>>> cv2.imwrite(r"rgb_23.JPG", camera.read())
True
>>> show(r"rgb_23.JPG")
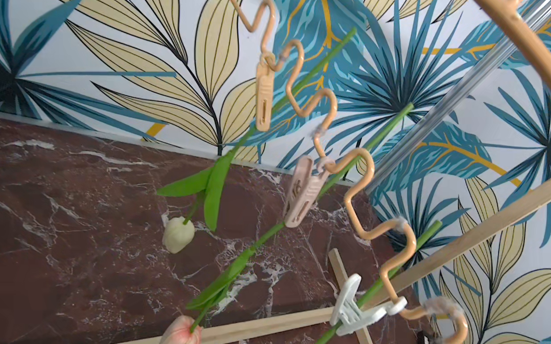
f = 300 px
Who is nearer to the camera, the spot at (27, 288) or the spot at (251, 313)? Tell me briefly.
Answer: the spot at (27, 288)
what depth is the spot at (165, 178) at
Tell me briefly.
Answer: It's 60.2 cm away.
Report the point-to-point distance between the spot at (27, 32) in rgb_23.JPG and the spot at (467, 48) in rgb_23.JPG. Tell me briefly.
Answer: Close to 86.6 cm.
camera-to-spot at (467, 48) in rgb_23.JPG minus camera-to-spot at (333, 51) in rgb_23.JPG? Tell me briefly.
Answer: 13.5 cm farther.
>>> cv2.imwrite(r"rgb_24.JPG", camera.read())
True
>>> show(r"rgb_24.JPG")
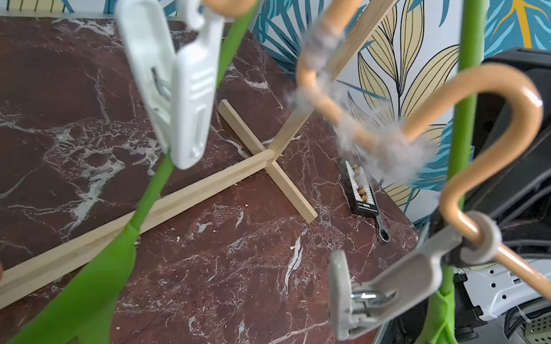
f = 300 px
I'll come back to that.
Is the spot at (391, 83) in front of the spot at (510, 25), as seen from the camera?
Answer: No
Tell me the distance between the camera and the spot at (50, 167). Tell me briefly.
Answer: The camera is 40.1 cm from the spot at (50, 167).
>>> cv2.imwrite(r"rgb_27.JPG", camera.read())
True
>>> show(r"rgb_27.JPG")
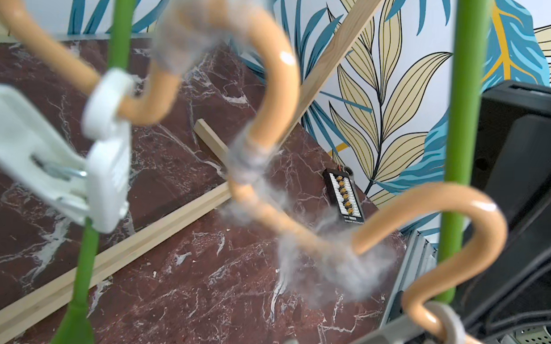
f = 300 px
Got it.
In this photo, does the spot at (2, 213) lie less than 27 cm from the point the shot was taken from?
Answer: No
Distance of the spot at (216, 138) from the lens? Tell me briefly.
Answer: Approximately 57.1 cm.
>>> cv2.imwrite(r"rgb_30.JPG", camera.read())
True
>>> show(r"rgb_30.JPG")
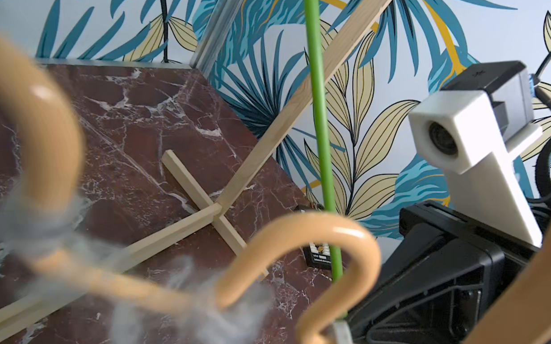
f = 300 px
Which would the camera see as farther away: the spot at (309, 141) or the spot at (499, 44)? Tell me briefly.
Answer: Looks like the spot at (309, 141).
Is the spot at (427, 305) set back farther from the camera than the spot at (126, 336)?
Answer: No
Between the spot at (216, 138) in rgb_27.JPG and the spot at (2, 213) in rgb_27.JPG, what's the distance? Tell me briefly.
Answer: I get 29.7 cm.
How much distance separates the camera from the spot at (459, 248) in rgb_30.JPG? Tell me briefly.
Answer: 14.5 cm.
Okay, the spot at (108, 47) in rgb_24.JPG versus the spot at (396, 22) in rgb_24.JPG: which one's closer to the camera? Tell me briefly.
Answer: The spot at (108, 47) in rgb_24.JPG is closest.
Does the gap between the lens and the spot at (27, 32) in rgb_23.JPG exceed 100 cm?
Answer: No
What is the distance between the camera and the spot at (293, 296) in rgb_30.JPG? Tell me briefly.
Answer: It's roughly 54.1 cm from the lens.
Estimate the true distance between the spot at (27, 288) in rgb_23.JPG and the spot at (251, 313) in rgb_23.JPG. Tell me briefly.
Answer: That's roughly 29.8 cm.
